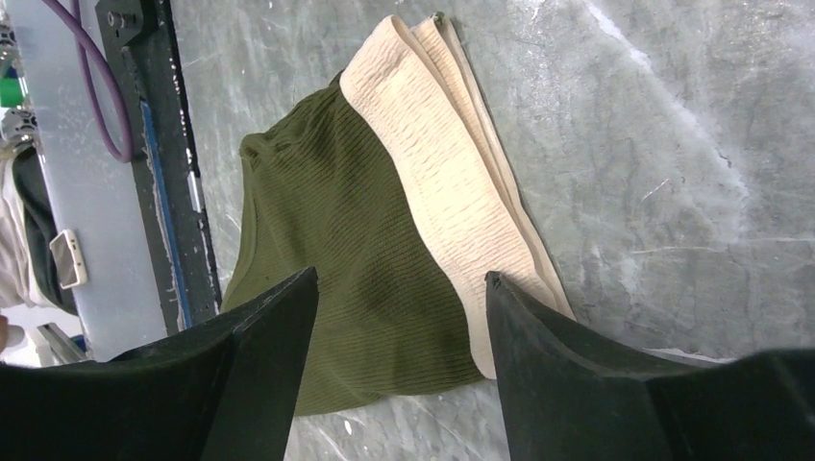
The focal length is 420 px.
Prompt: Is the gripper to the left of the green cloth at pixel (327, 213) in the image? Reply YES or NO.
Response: NO

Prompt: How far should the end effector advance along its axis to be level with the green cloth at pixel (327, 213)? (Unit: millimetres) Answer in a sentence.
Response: Looking down the gripper's axis, the fingertips are behind the green cloth at pixel (327, 213) by 52 millimetres.

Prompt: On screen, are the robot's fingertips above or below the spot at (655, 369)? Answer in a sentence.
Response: The robot's fingertips appear above the spot at (655, 369) in the photo.

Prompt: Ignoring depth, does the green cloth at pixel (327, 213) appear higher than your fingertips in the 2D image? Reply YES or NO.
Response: YES.

